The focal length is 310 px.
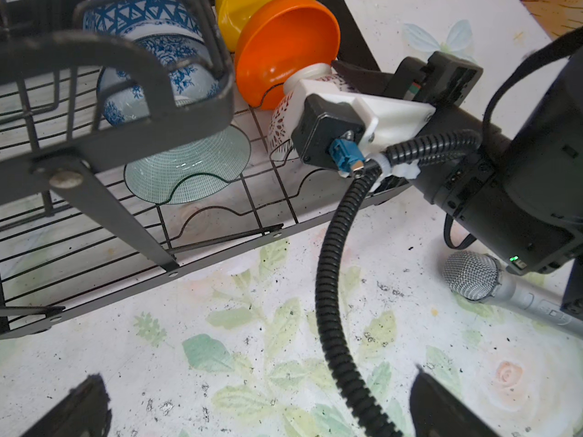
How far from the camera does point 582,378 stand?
369 millimetres

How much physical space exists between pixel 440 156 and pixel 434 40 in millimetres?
344

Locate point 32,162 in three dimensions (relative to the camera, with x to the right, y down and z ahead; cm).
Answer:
(-6.8, -1.4, 7.5)

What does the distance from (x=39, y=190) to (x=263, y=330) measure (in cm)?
25.7

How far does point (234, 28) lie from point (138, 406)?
14.25 inches

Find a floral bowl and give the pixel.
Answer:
[196,83]

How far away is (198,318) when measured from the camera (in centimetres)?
30.0

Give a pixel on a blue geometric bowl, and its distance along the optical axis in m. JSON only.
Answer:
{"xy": [141, 15], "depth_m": 0.237}

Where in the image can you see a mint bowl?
(188, 168)

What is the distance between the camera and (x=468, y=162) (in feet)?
0.660

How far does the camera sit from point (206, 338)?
297 mm

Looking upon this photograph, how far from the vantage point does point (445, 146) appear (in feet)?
0.606

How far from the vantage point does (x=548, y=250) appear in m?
0.184

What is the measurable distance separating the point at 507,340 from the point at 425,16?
1.325ft

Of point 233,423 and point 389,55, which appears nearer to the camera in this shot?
point 233,423

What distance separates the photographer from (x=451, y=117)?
0.699 feet

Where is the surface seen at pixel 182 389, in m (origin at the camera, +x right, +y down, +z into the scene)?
(-0.105, 0.152, 0.283)

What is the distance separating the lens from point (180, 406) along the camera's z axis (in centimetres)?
28.0

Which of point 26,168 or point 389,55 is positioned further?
point 389,55

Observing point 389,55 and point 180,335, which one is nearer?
point 180,335
